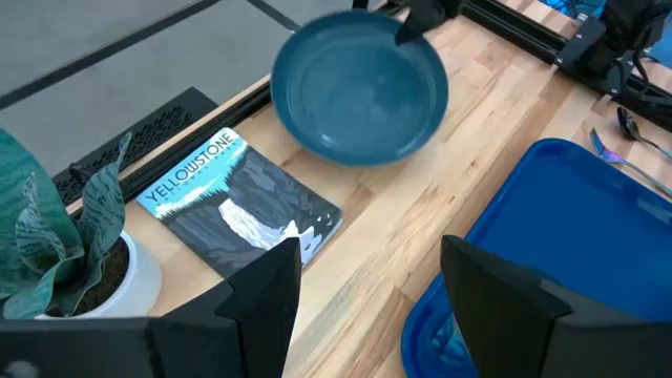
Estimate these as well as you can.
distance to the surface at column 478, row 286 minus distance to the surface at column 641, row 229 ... -41.5 cm
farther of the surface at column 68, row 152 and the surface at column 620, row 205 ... The surface at column 68, row 152
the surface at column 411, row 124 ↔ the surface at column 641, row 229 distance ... 37.4 cm
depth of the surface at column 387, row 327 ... 39.0 cm
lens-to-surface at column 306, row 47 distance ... 49.5 cm
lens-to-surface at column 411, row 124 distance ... 49.0 cm
